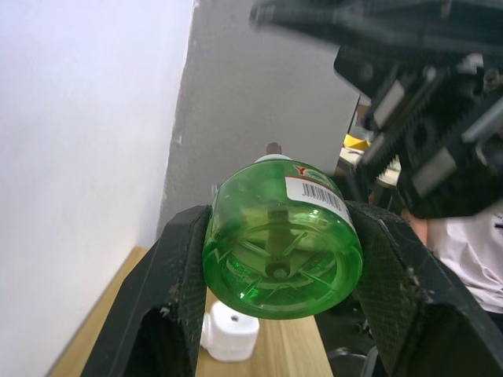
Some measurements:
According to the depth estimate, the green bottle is 3.1 inches from the camera.
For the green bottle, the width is 1.5 inches.
